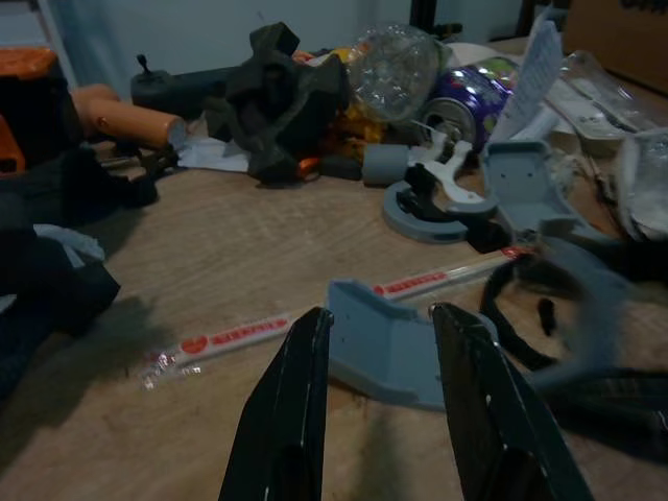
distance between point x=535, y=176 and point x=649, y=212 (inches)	2.8
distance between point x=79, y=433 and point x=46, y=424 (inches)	0.6
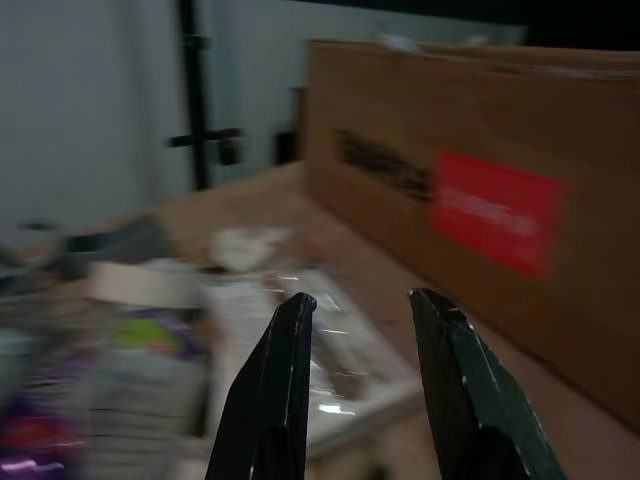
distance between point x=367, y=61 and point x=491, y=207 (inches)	7.2
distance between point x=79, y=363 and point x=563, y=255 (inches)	10.6
